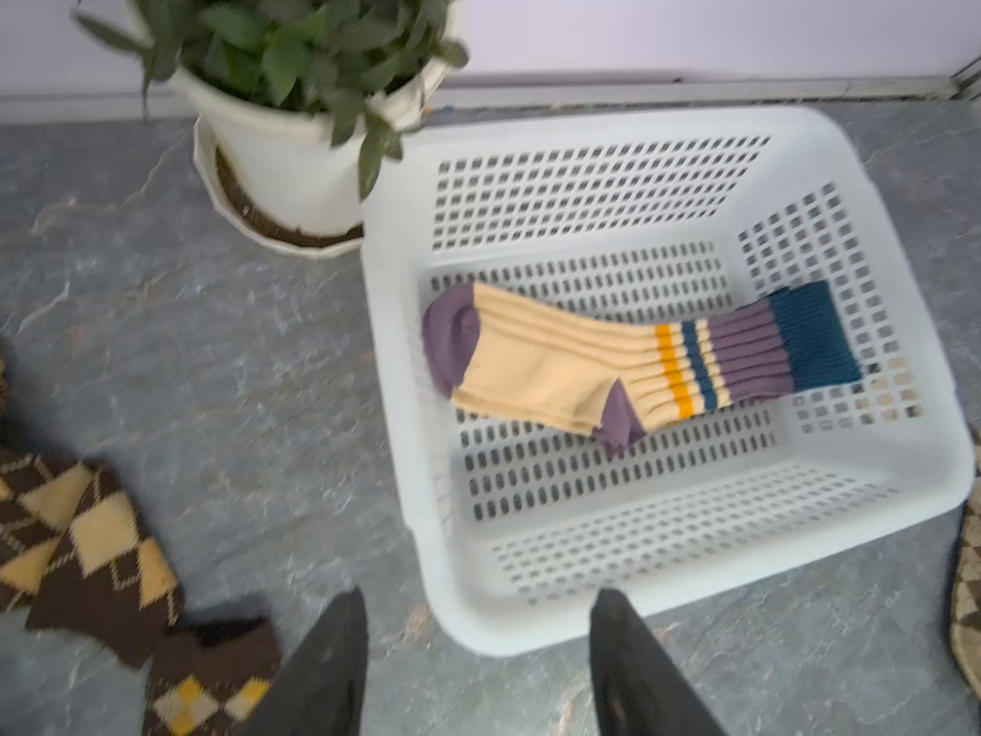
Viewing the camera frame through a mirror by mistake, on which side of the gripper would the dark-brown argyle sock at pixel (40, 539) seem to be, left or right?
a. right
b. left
a
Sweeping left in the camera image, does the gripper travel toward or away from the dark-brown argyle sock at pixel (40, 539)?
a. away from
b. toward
b
